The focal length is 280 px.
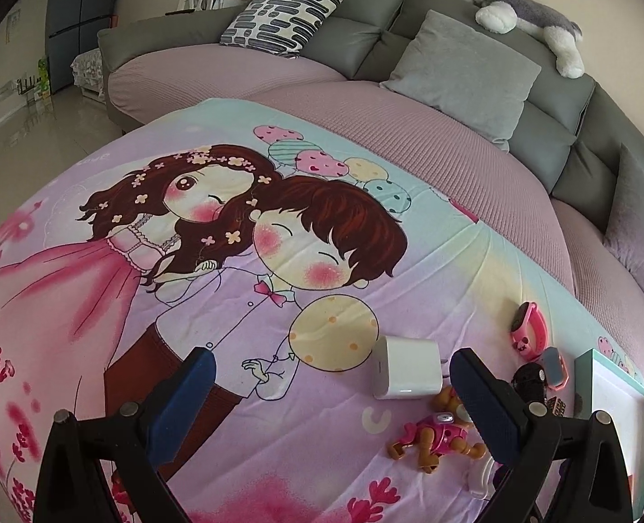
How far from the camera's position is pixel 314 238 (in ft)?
0.786

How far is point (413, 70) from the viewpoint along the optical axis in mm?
607

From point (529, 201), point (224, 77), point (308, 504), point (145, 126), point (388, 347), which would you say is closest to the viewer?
point (308, 504)

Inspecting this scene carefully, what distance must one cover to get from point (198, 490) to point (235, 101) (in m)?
0.517

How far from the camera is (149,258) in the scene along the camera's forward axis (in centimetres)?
19.5

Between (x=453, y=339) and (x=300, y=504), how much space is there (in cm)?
17.4

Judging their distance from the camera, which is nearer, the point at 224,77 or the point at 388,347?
the point at 388,347

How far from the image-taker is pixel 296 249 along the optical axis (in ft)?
0.753

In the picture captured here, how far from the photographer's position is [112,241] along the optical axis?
0.192m

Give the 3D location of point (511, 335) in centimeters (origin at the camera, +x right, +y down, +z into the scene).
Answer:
(18.9, 7.3, 22.4)

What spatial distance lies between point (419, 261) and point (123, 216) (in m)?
0.288

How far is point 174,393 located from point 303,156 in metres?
0.298

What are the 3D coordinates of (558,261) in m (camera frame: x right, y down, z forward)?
(0.424, -0.004, 0.365)

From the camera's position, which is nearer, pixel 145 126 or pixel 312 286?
pixel 312 286

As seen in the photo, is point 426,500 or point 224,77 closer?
point 426,500

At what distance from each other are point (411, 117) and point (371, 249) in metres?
0.452

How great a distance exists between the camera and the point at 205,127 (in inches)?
12.59

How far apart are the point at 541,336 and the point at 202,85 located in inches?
31.43

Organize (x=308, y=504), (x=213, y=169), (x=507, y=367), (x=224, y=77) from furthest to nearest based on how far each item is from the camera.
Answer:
(x=224, y=77) > (x=213, y=169) > (x=507, y=367) > (x=308, y=504)

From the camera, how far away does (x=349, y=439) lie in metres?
0.148

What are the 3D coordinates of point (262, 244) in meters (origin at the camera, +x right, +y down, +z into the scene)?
(-0.050, -0.014, 0.227)

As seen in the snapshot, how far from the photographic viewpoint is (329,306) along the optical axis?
20.7 cm

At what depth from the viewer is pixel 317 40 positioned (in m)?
0.778
